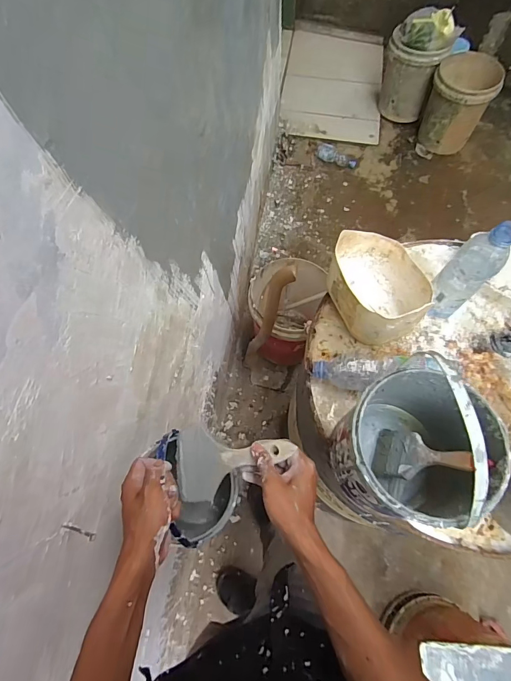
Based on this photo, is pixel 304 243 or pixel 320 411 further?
pixel 304 243

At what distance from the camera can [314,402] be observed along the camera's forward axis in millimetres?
674

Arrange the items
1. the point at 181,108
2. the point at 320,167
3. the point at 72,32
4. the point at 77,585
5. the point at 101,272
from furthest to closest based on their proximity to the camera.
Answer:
the point at 320,167 → the point at 181,108 → the point at 77,585 → the point at 101,272 → the point at 72,32

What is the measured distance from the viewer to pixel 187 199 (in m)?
0.757

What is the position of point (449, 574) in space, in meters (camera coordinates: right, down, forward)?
(0.708, 0.848, 1.388)

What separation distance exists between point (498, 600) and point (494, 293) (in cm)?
126.2

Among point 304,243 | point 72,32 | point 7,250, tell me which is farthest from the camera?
point 304,243

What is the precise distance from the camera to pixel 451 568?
1.394 metres

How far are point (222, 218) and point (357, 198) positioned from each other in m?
1.292

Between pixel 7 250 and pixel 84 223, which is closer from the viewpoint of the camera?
pixel 7 250

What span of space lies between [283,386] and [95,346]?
1.226 meters

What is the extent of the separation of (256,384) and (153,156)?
1.206 m

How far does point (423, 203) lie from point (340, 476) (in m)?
1.955

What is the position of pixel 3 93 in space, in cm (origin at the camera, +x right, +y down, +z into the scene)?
(-18.9, -18.6, 28.0)

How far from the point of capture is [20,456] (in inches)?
14.27

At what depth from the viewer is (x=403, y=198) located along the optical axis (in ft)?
6.842

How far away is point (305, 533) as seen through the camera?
17.23 inches

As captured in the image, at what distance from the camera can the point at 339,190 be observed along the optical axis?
211.9 centimetres

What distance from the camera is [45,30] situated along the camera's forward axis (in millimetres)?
313

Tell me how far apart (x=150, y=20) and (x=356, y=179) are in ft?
6.166

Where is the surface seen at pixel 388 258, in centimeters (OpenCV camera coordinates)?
(25.9, -16.3, 72.4)

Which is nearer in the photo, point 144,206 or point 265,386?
point 144,206

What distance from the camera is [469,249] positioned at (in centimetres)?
57.7
